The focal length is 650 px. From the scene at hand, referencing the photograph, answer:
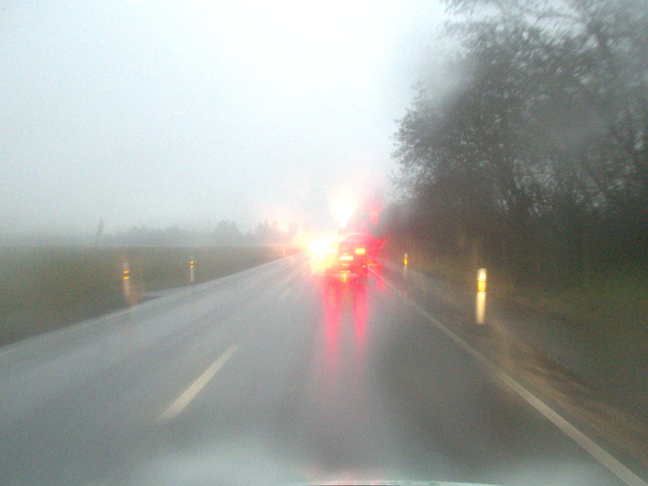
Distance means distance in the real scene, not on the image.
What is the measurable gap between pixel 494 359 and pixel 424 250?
18514mm

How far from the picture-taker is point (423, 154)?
2778 centimetres

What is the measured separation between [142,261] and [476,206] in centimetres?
1914

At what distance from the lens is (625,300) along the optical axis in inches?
672

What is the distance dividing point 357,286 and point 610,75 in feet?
43.9

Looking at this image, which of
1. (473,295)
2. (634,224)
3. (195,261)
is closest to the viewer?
(473,295)

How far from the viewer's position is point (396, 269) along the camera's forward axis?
2690cm

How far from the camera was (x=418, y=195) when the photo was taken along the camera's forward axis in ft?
113

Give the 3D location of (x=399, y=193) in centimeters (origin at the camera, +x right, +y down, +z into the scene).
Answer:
(559, -350, 4838)

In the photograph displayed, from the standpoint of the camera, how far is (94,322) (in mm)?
13434

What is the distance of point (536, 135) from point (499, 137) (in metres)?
1.23

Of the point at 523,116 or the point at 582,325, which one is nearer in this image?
the point at 582,325

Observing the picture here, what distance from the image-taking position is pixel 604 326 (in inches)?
515

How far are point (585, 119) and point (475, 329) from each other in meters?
6.97

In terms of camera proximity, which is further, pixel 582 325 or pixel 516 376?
pixel 582 325

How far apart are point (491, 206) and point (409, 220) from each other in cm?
2929

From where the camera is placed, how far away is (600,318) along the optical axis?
14238mm

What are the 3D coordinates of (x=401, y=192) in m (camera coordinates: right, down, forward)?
(5.72, -3.51, 48.05)

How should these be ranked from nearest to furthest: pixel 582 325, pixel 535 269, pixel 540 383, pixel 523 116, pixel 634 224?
pixel 540 383
pixel 582 325
pixel 634 224
pixel 523 116
pixel 535 269

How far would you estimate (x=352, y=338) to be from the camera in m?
25.2

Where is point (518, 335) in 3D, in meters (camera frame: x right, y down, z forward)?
(3.31, 1.50, 11.01)

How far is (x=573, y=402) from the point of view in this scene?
660 centimetres

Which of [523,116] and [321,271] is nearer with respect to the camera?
[523,116]
